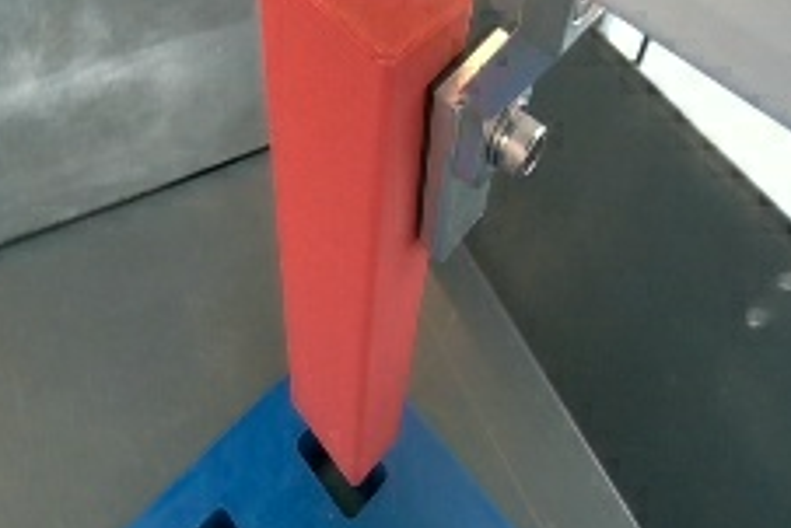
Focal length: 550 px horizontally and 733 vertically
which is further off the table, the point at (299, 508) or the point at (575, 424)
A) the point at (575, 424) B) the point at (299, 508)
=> B)
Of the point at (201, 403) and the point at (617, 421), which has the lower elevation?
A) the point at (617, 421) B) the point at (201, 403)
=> B)
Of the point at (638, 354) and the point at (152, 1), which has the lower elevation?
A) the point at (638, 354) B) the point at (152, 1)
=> A)
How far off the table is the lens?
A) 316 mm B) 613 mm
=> A)
